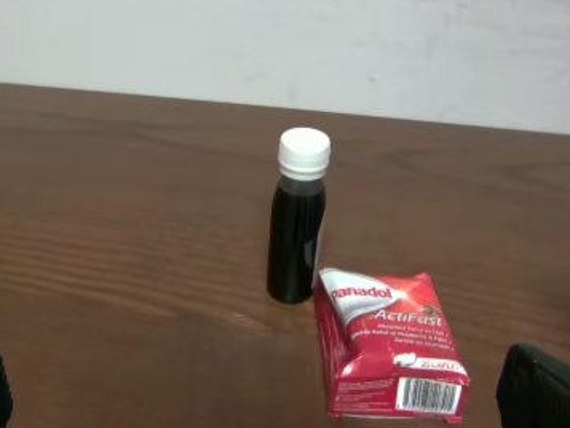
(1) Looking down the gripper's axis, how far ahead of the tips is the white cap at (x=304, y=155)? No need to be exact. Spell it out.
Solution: Twenty centimetres
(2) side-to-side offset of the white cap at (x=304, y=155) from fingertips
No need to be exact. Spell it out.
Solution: Right by four centimetres
